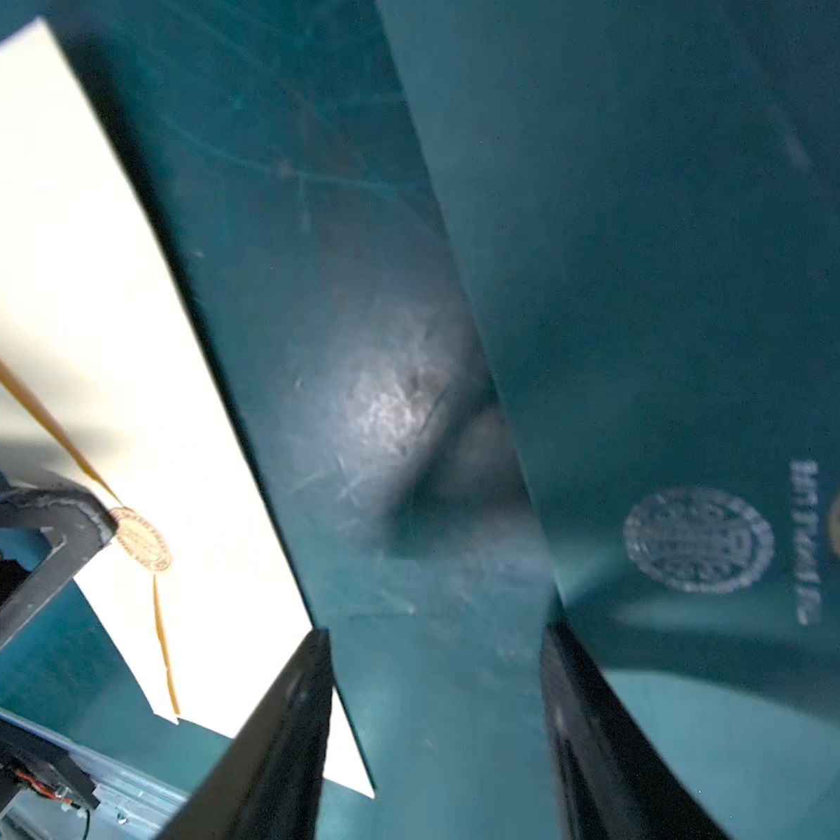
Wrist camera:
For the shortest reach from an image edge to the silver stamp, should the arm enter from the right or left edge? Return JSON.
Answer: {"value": "right"}
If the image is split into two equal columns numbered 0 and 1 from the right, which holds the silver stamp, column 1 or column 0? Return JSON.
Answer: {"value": "column 0"}
